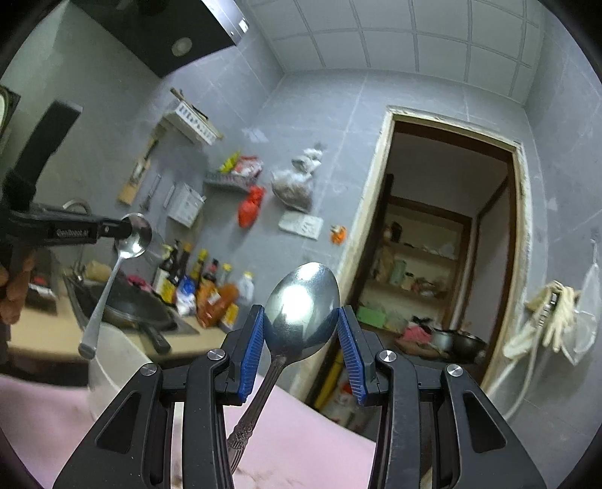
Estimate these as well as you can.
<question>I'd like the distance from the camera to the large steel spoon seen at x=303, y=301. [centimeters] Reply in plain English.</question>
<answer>Relative to the camera, the large steel spoon seen at x=303, y=301 sits at a depth of 11.8 cm.</answer>
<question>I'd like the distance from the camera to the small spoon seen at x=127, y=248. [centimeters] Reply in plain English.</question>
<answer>Relative to the camera, the small spoon seen at x=127, y=248 sits at a depth of 19.7 cm.</answer>
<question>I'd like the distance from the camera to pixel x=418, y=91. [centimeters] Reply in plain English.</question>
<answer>Relative to the camera, pixel x=418, y=91 sits at a depth of 89.4 cm.</answer>
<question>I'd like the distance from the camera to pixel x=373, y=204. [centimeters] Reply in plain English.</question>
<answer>Relative to the camera, pixel x=373, y=204 sits at a depth of 88.9 cm.</answer>
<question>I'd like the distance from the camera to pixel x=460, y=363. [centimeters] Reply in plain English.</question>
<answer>Relative to the camera, pixel x=460, y=363 sits at a depth of 87.4 cm.</answer>
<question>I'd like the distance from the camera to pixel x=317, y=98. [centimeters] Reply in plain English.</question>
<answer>Relative to the camera, pixel x=317, y=98 sits at a depth of 109.9 cm.</answer>
